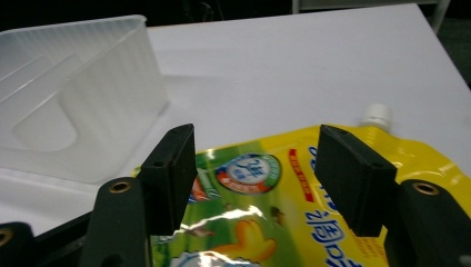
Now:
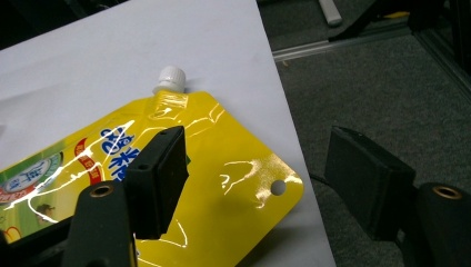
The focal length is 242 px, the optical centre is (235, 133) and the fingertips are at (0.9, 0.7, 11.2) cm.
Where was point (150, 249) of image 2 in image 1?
out of view
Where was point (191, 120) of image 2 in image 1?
[416, 169]
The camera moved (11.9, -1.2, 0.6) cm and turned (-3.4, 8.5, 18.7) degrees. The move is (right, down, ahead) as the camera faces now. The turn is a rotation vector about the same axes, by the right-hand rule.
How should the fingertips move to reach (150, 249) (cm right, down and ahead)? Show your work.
Same point in image 1: out of view, so can't triangulate
Depth by eye ≈ 12.1 cm
Right of the camera = (x − centre x) × depth ÷ focal length = (150 − 235) × 12.1 ÷ 242 = -4.2 cm
Down from the camera = (y − centre y) × depth ÷ focal length = (249 − 133) × 12.1 ÷ 242 = 5.8 cm
From the fingertips = (right, down, depth) − fingertips = (-4.2, 5.8, 12.1) − (0.9, 0.7, 11.2) = (-5.1, 5.1, 0.9) cm
Between the fingers? no
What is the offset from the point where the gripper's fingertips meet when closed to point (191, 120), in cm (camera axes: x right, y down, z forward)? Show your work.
Same point in image 1: (416, 169)
Lens distortion: small
Without the rotation = (416, 169) rotated by (3.4, -8.5, -18.7) degrees = (365, 103)
Disparity in x = 365 − 191 = 174 px
Pixels from centre = 365 − 235 = 130 px
Depth = (focal length × move right − pixels from centre × move ahead) ÷ disparity = (242 × 11.9 − 130 × 0.6) ÷ 174 = (2879.8 − 78) ÷ 174 = 2801.8 ÷ 174 = 16.1 cm
Right of the camera = (x − centre x) × depth ÷ focal length = (191 − 235) × 16.1 ÷ 242 = -2.9 cm
Down from the camera = (y − centre y) × depth ÷ focal length = (120 − 133) × 16.1 ÷ 242 = -0.9 cm
From the fingertips = (right, down, depth) − fingertips = (-2.9, -0.9, 16.1) − (0.9, 0.7, 11.2) = (-3.8, -1.6, 4.9) cm
Between the fingers? no
